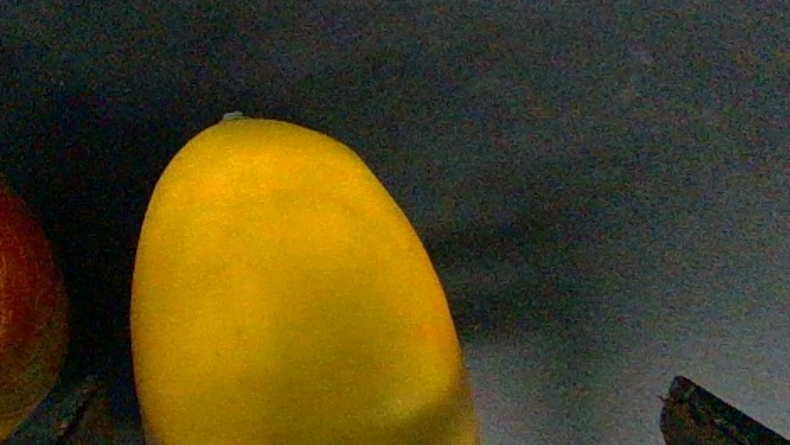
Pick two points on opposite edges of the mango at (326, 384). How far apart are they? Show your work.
Real size ≈ 5.0 cm
Edge pixels: (141, 417), (462, 361)
Size in the image = √((462 − 141)² + (417 − 361)²) = 326 px
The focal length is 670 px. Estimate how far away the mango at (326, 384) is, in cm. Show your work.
Depth = focal length × real size ÷ size in the image = 670 × 5.0 ÷ 326 = 10.3 cm
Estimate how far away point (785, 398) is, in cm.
14.5
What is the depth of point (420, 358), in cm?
9.7
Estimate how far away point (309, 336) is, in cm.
9.5
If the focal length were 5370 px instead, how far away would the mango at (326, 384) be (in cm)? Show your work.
Depth = focal length × real size ÷ size in the image = 5370 × 5.0 ÷ 326 = 82.4 cm
